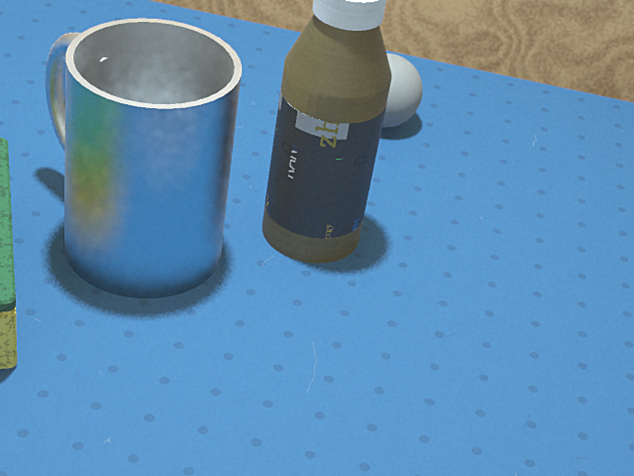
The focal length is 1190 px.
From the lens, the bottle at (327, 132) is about 51.1 cm away.
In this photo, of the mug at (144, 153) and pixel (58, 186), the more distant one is pixel (58, 186).
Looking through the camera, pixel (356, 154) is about 52.2 cm away.
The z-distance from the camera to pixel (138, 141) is 47.0 cm.
